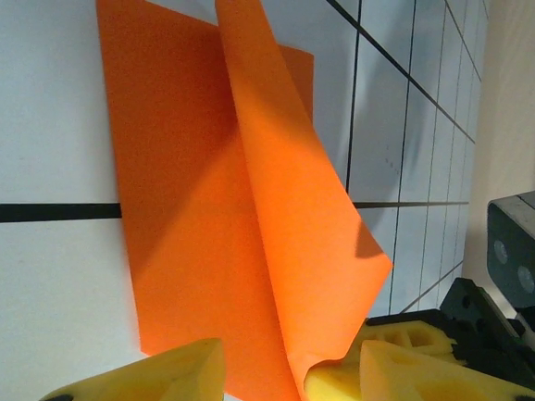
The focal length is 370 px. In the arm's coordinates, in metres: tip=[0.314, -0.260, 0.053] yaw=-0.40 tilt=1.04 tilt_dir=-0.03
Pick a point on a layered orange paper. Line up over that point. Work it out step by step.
Layered orange paper: pixel (255, 254)
Where the gripper would land: (176, 320)
Gap right in the picture ≈ 0.038 m
Gap up in the picture ≈ 0.015 m
Picture right, in the arm's axes = (cos(yaw), sin(yaw)) = (cos(-0.40), sin(-0.40)) = (0.921, -0.389)
Picture up, in the arm's axes = (-sin(yaw), cos(yaw)) = (0.389, 0.921)
Move = gap right × picture right + gap up × picture up = 0.038 × (0.921, -0.389) + 0.015 × (0.389, 0.921) = (0.041, -0.001) m
Goal = tip + move = (0.314, -0.260) + (0.041, -0.001) = (0.355, -0.261) m
Length of the move = √(0.041² + (-0.001)²) = 0.041 m
Lined up to begin with (within 0.02 m)? 0.041 ≥ 0.02, so no
